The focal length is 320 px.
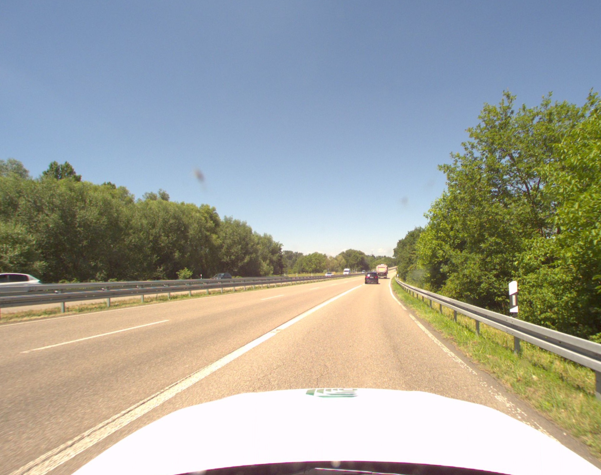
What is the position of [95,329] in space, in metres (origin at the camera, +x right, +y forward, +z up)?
(-5.17, 8.36, -2.34)

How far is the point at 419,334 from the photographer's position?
7.39 m

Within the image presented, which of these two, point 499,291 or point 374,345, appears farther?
point 499,291

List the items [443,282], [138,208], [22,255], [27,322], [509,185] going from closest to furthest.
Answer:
[27,322] → [509,185] → [443,282] → [22,255] → [138,208]

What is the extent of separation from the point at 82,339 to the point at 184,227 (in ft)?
144

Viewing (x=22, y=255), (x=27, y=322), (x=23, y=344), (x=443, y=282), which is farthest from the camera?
(x=22, y=255)

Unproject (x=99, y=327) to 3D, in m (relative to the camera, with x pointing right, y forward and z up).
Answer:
(-5.21, 8.62, -2.37)

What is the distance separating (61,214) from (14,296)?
1059 inches

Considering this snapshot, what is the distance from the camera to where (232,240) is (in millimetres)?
62596

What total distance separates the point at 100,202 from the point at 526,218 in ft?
126

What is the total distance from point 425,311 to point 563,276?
5593 millimetres

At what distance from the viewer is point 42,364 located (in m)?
5.20

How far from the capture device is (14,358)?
559 cm

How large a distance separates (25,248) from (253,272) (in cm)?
4218

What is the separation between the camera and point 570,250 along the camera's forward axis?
5.50 meters

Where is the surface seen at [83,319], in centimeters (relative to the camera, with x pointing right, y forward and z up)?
(-665, 1022, -255)

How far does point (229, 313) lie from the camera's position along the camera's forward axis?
1129cm

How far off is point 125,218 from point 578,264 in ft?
142

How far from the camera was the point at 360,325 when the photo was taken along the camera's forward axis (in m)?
8.66

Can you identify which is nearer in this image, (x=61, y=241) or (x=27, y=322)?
(x=27, y=322)

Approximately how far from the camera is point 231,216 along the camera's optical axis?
224ft

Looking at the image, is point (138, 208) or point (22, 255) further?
point (138, 208)

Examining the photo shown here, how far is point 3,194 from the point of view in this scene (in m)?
33.9
